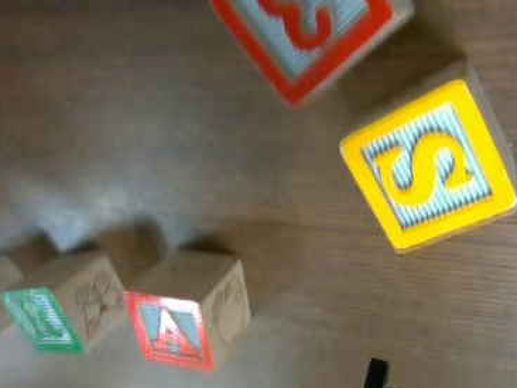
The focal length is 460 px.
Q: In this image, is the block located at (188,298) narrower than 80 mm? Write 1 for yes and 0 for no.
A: 1
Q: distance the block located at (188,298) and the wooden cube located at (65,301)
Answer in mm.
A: 59
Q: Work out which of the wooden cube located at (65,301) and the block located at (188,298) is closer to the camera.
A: block
